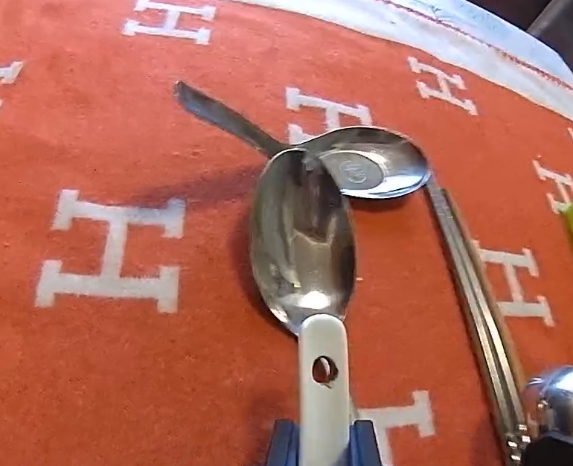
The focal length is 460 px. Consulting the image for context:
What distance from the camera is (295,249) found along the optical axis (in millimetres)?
146

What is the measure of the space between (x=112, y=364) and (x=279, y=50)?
0.619 feet

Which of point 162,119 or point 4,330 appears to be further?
point 162,119

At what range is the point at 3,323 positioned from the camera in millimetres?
118

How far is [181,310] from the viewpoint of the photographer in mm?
140

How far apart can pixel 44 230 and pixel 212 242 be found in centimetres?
5.9

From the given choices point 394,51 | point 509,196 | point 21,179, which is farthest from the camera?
point 394,51

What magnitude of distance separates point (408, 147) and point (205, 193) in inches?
3.88

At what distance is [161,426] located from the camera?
11.8 cm

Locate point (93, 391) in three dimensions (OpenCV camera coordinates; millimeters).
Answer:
(-56, 43, 117)

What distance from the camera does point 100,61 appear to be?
0.638 ft

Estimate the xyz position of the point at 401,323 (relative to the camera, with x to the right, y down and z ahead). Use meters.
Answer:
(0.043, 0.033, 0.165)

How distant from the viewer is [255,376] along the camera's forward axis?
13.6 centimetres

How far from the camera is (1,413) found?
10.4 cm

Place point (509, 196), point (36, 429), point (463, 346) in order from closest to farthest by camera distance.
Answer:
point (36, 429), point (463, 346), point (509, 196)

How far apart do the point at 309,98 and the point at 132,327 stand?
0.144m

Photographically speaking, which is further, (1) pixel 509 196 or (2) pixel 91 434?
(1) pixel 509 196

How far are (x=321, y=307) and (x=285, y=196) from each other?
3.8 centimetres

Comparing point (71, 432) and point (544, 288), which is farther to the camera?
point (544, 288)

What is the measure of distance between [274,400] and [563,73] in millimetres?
533

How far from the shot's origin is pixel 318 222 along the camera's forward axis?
153 millimetres

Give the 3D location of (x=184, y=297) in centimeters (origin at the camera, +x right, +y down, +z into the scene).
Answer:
(-3.3, 2.0, 14.3)

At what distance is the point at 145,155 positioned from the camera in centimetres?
17.1
